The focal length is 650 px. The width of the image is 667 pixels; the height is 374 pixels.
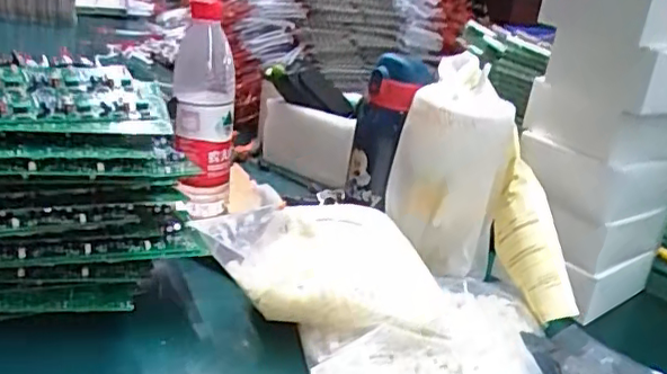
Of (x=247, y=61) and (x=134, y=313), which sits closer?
(x=134, y=313)

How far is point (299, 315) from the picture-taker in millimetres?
535

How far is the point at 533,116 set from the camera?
666 mm

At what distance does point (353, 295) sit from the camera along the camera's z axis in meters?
0.53

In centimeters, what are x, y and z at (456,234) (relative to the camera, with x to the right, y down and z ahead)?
(12.4, 4.8, 65.8)

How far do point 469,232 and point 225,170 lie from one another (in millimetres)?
289

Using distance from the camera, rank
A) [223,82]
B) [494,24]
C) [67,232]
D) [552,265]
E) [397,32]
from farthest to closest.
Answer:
[494,24] → [397,32] → [223,82] → [552,265] → [67,232]

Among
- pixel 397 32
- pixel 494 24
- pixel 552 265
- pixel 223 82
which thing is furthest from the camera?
pixel 494 24

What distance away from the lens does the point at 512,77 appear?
3.364 ft

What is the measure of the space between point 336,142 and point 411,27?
0.991 ft

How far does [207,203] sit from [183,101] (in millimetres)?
118

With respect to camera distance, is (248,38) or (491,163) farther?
(248,38)

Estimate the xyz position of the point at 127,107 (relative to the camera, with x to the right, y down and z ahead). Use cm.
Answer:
(-17.7, -6.8, 56.4)

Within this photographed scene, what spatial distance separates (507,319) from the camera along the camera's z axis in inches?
24.34

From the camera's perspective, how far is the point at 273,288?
0.53 m

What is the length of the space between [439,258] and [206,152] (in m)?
0.28

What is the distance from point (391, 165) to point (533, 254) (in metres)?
0.17

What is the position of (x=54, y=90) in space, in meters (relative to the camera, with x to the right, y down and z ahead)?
(-0.240, -0.083, 0.564)

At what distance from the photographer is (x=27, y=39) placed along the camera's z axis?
185.4cm

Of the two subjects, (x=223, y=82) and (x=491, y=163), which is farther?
(x=223, y=82)

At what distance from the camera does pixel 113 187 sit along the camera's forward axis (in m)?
0.52

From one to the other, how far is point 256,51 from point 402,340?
2.815ft

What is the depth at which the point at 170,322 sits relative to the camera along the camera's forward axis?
54.2cm
